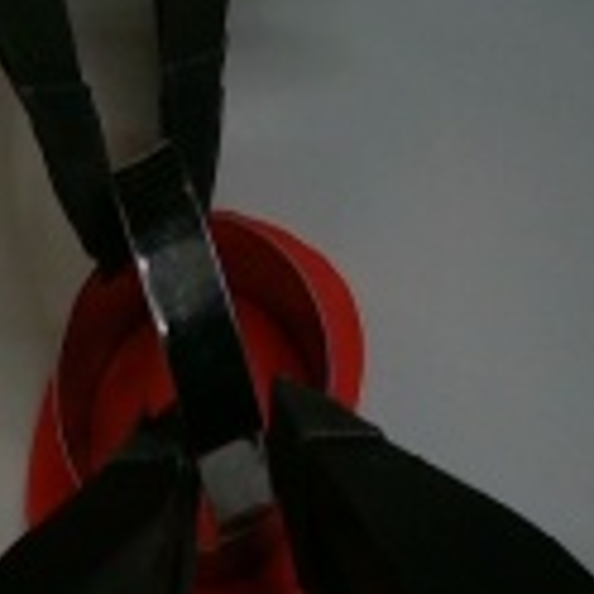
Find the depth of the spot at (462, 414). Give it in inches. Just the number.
7.0
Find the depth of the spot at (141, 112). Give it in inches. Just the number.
8.0
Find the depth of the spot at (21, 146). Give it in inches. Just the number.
7.8
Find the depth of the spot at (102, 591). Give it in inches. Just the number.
3.2
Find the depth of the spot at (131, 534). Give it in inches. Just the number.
3.6
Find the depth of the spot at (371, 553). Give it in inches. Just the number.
3.6
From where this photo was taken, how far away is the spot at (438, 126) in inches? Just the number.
8.0
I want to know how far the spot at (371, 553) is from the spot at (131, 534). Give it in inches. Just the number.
1.2
